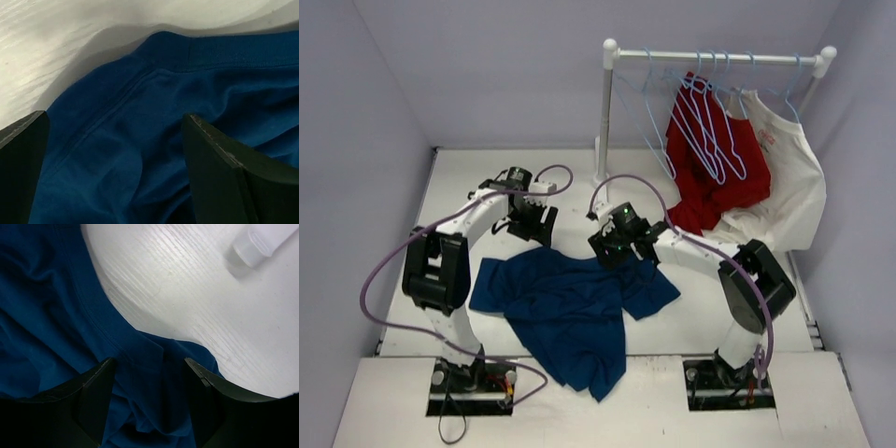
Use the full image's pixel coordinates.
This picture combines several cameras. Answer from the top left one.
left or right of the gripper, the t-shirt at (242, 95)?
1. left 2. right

2

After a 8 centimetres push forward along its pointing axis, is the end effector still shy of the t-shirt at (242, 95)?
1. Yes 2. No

2

